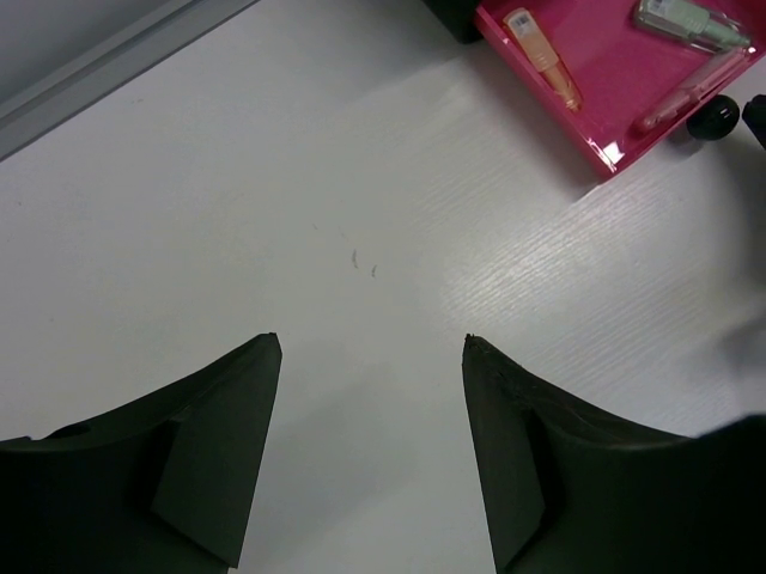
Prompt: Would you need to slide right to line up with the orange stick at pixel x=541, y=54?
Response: Yes

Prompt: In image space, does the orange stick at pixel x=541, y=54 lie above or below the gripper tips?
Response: Above

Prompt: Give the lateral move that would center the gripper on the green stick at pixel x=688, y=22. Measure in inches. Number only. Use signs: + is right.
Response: 8.8

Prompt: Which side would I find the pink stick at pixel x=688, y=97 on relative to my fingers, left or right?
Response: right

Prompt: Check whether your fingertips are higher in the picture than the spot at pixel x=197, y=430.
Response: Yes

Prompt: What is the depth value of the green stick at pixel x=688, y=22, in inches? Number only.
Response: 13.0

